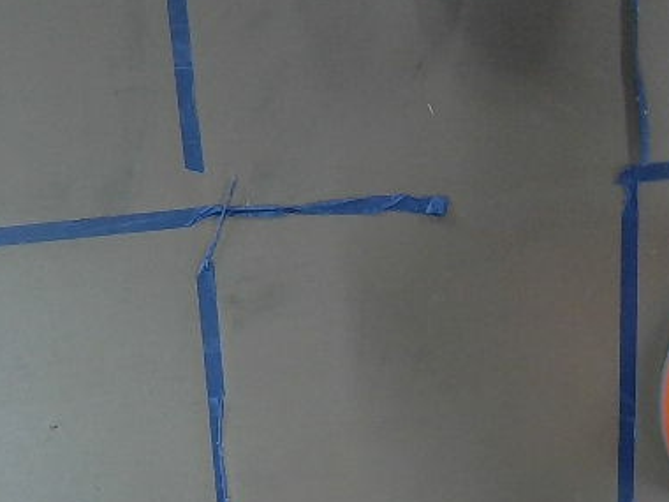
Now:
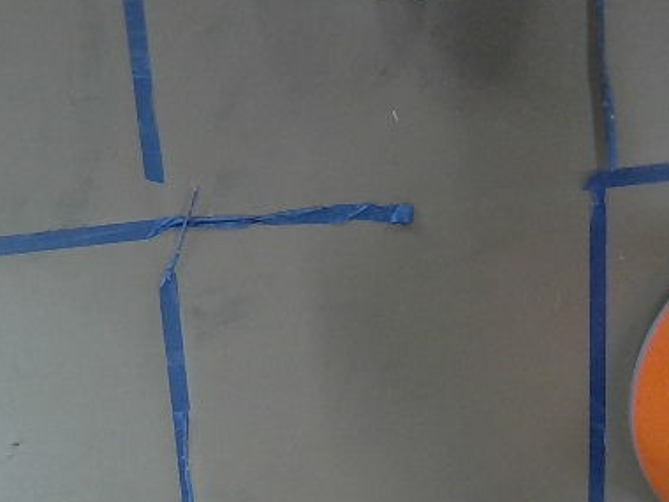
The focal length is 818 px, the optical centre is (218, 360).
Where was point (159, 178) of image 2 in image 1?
[199, 168]
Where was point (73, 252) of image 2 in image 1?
[113, 239]
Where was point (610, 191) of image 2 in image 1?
[641, 185]
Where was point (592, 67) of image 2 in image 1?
[625, 63]
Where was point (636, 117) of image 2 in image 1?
[668, 112]
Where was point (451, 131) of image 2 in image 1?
[485, 124]
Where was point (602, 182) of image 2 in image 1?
[634, 176]
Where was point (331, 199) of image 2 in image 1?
[367, 190]
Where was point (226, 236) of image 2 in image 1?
[263, 226]
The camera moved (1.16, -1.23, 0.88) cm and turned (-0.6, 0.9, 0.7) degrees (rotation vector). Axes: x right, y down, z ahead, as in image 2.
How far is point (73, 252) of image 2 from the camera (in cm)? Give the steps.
In image 1: (113, 239)
Lens distortion: small
Corrected for the turn = (113, 239) rotated by (0.6, -0.9, -0.7) degrees = (98, 231)
Parallax in x = 98 - 73 = 25 px
Pixels from centre = 98 - 218 = -120 px
Depth = (focal length * move right - pixels from centre * move ahead) / parallax = (818 * 1.16 - (-120) * 0.88) / 25 = (948.88 - (-105.6)) / 25 = 1054.48 / 25 = 42.2 cm
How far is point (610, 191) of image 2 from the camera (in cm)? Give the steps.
In image 1: (641, 185)
Lens distortion: small
Corrected for the turn = (641, 185) rotated by (0.6, -0.9, -0.7) degrees = (624, 172)
Parallax in y = 172 - 191 = -19 px
Pixels from centre = 172 - 360 = -188 px
Depth = (focal length * move down - pixels from centre * move ahead) / parallax = (818 * (-1.23) - (-188) * 0.88) / (-19) = (-1006.14 - (-165.44)) / (-19) = -840.7 / (-19) = 44.2 cm
